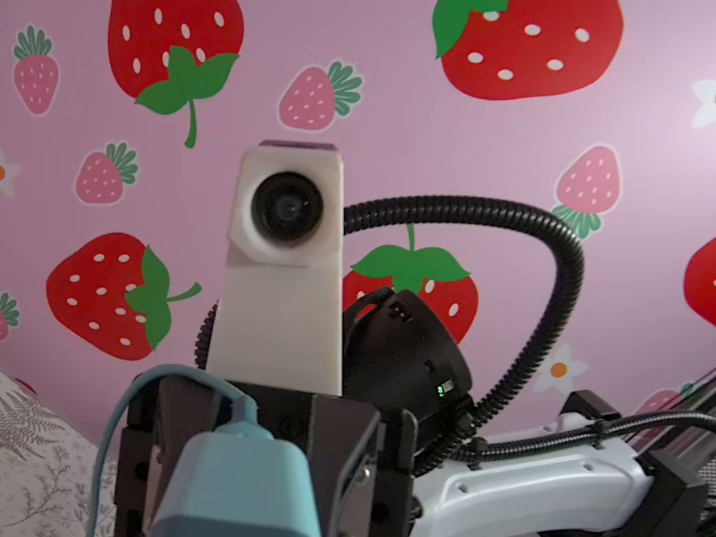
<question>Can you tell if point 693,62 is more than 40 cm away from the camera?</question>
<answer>yes</answer>
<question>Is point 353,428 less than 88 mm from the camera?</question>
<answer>no</answer>
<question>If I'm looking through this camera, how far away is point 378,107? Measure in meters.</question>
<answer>That's 0.665 m.</answer>
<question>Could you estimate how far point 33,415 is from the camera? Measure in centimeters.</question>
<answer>Estimated at 60.7 cm.</answer>
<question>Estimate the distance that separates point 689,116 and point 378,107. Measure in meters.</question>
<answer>Somewhere around 0.306 m.</answer>
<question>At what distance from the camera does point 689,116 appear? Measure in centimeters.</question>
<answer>Point 689,116 sits about 68.8 cm away.</answer>
